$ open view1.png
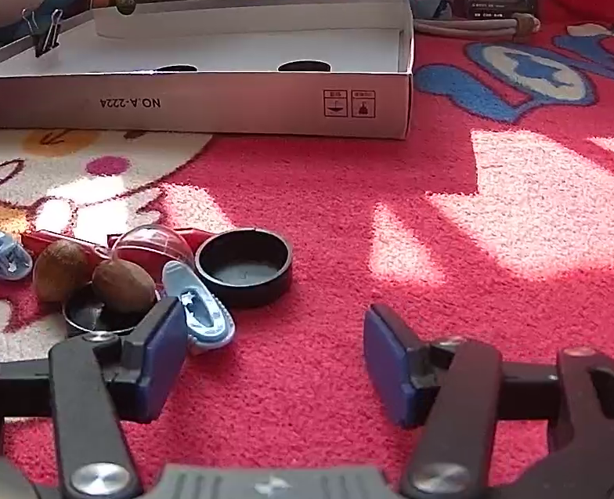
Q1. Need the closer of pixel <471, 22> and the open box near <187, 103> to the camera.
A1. open box near <187, 103>

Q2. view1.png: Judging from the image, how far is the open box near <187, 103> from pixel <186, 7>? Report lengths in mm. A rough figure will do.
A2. 242

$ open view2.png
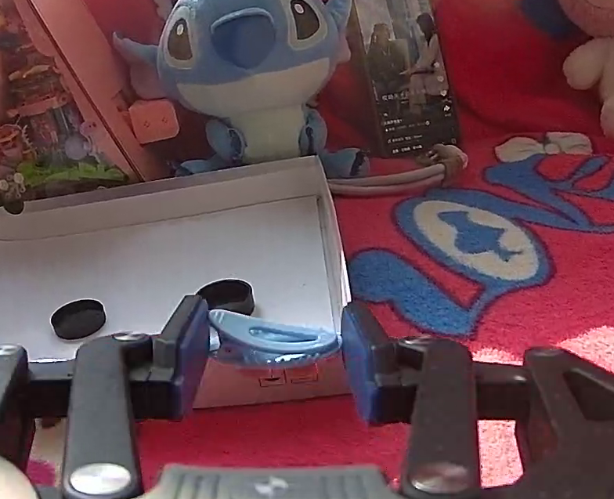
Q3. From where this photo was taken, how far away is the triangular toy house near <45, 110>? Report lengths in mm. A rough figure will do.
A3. 450

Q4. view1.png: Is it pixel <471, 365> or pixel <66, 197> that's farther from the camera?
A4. pixel <66, 197>

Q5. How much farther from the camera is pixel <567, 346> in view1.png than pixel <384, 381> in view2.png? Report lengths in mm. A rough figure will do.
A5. 70

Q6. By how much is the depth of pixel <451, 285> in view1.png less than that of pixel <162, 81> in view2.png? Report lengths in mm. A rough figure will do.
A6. 257

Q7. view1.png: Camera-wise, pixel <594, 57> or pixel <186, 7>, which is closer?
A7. pixel <594, 57>

